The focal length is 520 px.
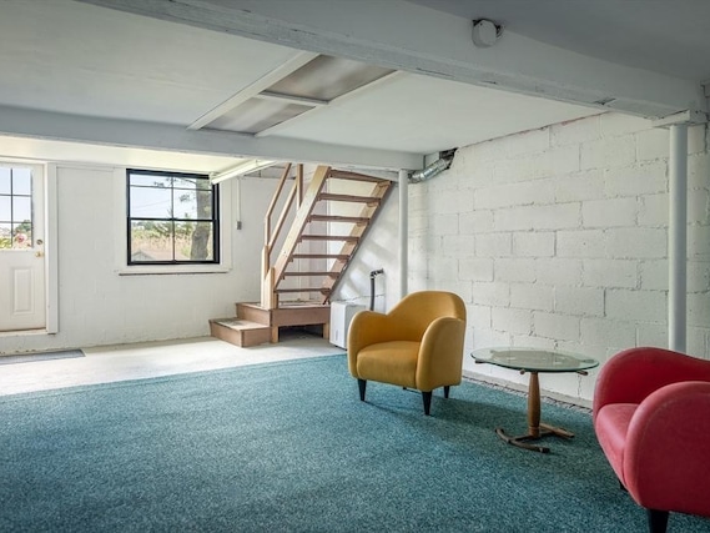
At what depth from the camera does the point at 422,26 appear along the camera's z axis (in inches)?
82.7

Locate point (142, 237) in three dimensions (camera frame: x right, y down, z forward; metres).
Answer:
(-2.72, -0.37, 6.70)

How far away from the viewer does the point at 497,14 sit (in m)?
2.15

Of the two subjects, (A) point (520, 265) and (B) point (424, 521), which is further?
(A) point (520, 265)

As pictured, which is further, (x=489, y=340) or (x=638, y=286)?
(x=489, y=340)

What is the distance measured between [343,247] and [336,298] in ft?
2.63

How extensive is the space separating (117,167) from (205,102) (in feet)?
11.8

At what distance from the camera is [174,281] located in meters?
6.82

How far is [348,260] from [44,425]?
385 centimetres

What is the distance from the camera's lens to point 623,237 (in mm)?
3539

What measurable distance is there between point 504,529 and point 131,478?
1.76 m

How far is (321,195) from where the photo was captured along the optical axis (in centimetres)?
563

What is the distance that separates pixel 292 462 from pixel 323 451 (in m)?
0.22

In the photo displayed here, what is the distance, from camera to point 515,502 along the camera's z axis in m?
2.31

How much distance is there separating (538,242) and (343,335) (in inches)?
104

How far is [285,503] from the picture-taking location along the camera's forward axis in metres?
2.30

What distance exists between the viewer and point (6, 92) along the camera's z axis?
3174 mm

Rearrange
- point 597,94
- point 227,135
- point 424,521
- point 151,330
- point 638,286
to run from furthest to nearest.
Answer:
1. point 151,330
2. point 227,135
3. point 638,286
4. point 597,94
5. point 424,521

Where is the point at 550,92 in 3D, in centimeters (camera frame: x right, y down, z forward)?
(100, -89, 268)

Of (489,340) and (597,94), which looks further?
(489,340)

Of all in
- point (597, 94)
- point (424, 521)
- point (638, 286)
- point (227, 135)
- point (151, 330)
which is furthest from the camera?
point (151, 330)

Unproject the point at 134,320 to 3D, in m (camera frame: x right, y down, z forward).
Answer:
(-2.78, 0.67, 6.58)

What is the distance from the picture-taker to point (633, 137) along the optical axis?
11.4ft
